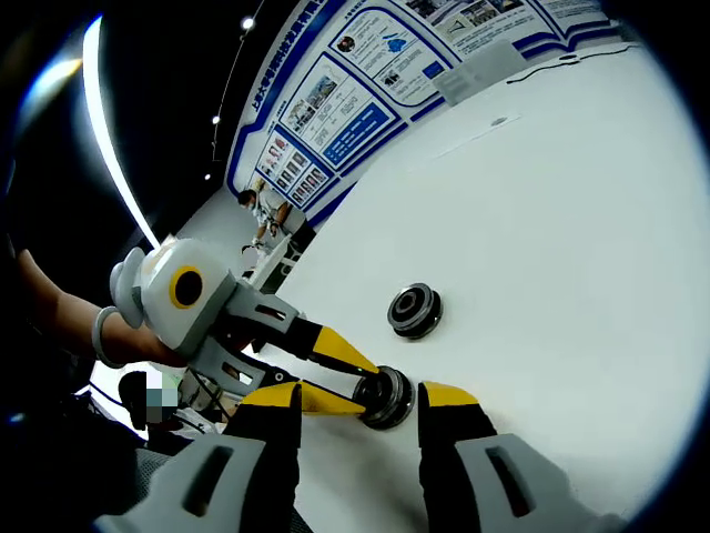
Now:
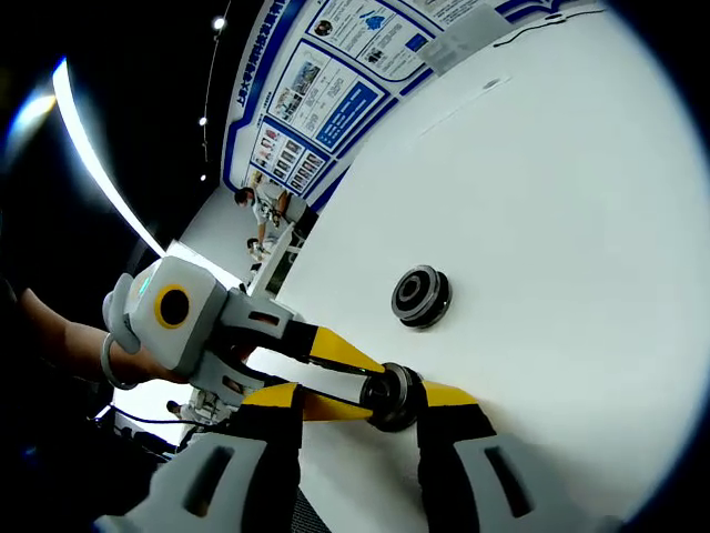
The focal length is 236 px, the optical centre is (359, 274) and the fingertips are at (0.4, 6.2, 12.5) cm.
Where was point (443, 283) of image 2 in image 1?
[435, 300]
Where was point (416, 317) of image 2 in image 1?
[409, 327]
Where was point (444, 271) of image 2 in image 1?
[437, 290]
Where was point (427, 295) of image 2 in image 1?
[421, 310]
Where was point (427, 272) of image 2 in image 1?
[423, 289]
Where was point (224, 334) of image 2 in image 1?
[228, 323]
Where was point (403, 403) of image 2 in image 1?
[393, 402]
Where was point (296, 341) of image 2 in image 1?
[299, 337]
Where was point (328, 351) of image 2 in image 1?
[331, 349]
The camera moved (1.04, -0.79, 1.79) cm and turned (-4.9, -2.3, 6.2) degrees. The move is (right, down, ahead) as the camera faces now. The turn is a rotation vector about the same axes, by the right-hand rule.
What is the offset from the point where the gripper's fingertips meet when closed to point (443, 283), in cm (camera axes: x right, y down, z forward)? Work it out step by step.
In image 1: (435, 300)
Lens distortion: small
With the camera's turn undone = (435, 300) rotated by (4.9, 2.3, -6.2) degrees = (447, 271)
Parallax in y = 271 − 283 = -12 px
Pixels from centre = 271 − 274 = -3 px
Depth = (focal length × move down − pixels from centre × move ahead) / parallax = (236 × (-0.79) − (-3) × 1.79) / (-12) = (-186.44 − (-5.37)) / (-12) = -181.07 / (-12) = 15.1 cm
Right of the camera ≈ 5.6 cm
Down from the camera ≈ 0.6 cm
Offset = (right, down, depth) − fingertips = (5.6, 0.6, 15.1) − (0.4, 6.2, 12.5) = (5.2, -5.6, 2.6) cm
Is that point where the fingertips would close? no
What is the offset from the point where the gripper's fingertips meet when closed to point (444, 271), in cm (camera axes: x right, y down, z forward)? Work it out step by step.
In image 1: (437, 290)
Lens distortion: small
With the camera's turn undone = (437, 290) rotated by (4.9, 2.3, -6.2) degrees = (448, 261)
Parallax in y = 261 − 271 = -10 px
Pixels from centre = 261 − 274 = -13 px
Depth = (focal length × move down − pixels from centre × move ahead) / parallax = (236 × (-0.79) − (-13) × 1.79) / (-10) = (-186.44 − (-23.27)) / (-10) = -163.17 / (-10) = 16.3 cm
Right of the camera ≈ 6.1 cm
Down from the camera ≈ -0.2 cm
Offset = (right, down, depth) − fingertips = (6.1, -0.2, 16.3) − (0.4, 6.2, 12.5) = (5.7, -6.4, 3.8) cm
Is that point where the fingertips would close? no
